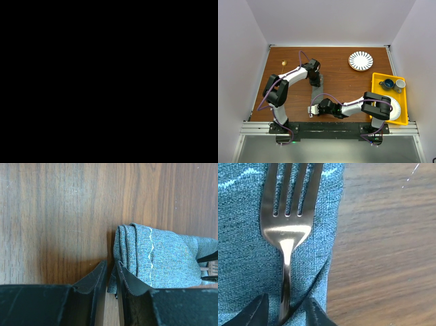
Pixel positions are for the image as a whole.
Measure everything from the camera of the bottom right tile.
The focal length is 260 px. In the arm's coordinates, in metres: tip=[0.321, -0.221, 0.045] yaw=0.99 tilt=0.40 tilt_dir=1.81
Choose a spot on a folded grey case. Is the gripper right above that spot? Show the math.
Folded grey case: pixel (218, 231)
Where the gripper would land: (285, 300)
Error right in the image: about -0.032 m
Error up in the image: about 0.045 m
Image right, in the arm's axes = (cos(yaw), sin(yaw)) = (cos(0.99), sin(0.99)) = (0.549, 0.836)
Image up, in the arm's axes = (-sin(yaw), cos(yaw)) = (-0.836, 0.549)
Move = error right * image right + error up * image up = -0.032 * (0.549, 0.836) + 0.045 * (-0.836, 0.549) = (-0.055, -0.002) m
Target = tip + move = (0.321, -0.221) + (-0.055, -0.002) = (0.266, -0.223) m
Distance to move = sqrt((-0.055)^2 + (-0.002)^2) = 0.055 m
Lined up (within 0.02 m)? 0.055 >= 0.02, so no
